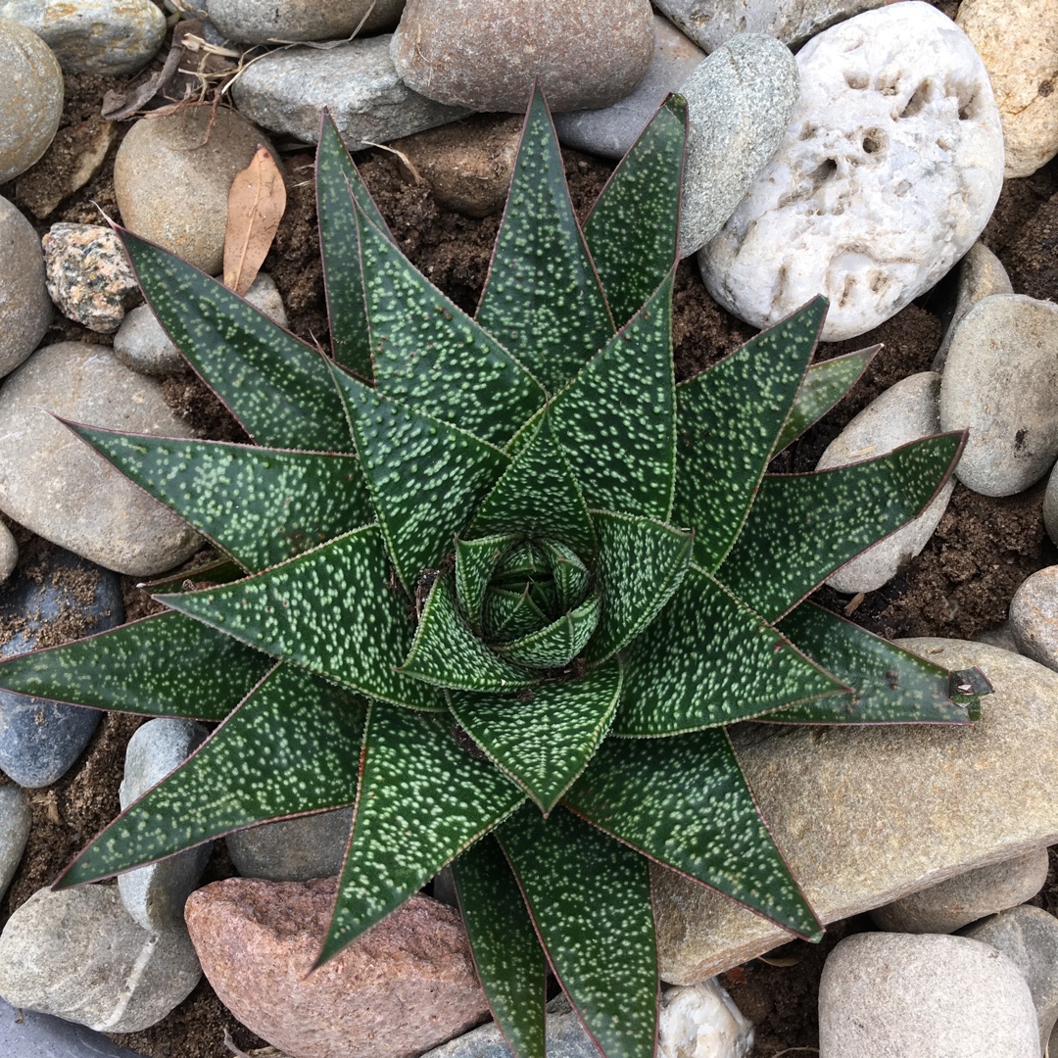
<question>Hey, how wide's the dry brown leaf at (252,219)?</question>
<answer>Around 0.6 inches across.</answer>
<question>Hey, how wide's the blue gray stone at (172,871)?</question>
<answer>Around 1.1 inches across.</answer>
<question>Which of the two, the pointed succulent leaf at (236,790) or the small round pebble at (966,896), is further from the camera?</question>
<answer>The small round pebble is further.</answer>
<question>depth of the dry brown leaf at (252,219)</question>
<answer>About 17.4 inches.</answer>
<question>how big is the small round pebble at (966,896) lengthwise</question>
<answer>It comes to about 1.9 inches.</answer>
<question>Is it the speckled gray stone at (340,91) or the dry brown leaf at (252,219) that's larger?</question>
<answer>The speckled gray stone is bigger.</answer>
<question>Estimate how far from the lens the blue gray stone at (172,871) is.</question>
<answer>Maybe 16.7 inches.</answer>
<question>longest dimension the blue gray stone at (172,871)</question>
<answer>2.3 inches, roughly.</answer>
